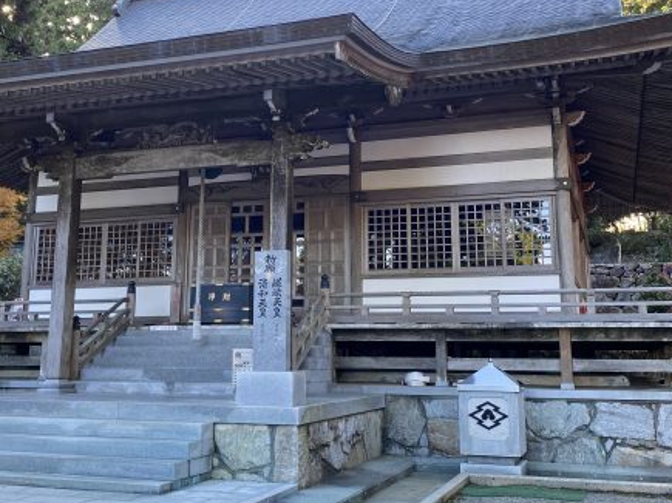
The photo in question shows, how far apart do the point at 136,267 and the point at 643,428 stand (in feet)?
28.5

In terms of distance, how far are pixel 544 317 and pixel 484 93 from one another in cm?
329

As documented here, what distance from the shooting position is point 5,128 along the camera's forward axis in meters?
10.8

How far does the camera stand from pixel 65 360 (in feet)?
34.3

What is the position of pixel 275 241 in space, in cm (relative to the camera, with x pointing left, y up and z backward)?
(78, 14, -937)

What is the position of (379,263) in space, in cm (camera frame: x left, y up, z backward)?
(-67, -17, -1143)

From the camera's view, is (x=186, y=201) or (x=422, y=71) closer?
(x=422, y=71)

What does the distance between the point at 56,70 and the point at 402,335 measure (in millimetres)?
5844

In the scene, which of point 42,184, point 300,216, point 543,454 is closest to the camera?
point 543,454

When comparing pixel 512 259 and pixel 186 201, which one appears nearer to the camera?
pixel 512 259

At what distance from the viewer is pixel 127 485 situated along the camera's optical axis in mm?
6676

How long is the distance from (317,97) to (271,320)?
3.22 meters

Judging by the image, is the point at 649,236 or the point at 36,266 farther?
the point at 649,236

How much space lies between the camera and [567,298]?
10940 millimetres

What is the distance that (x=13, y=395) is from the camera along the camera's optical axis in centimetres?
917

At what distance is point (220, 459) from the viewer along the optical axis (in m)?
7.52

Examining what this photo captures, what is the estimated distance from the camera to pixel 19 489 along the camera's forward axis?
692 centimetres

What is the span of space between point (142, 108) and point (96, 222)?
13.7ft

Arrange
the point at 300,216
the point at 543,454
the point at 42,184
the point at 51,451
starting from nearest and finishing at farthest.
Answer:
the point at 51,451, the point at 543,454, the point at 300,216, the point at 42,184

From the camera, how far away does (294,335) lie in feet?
29.8

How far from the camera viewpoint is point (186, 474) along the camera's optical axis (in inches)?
277

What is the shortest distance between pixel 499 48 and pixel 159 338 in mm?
6672

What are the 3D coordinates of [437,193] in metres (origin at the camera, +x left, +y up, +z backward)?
(-1.55, 0.89, -11.06)
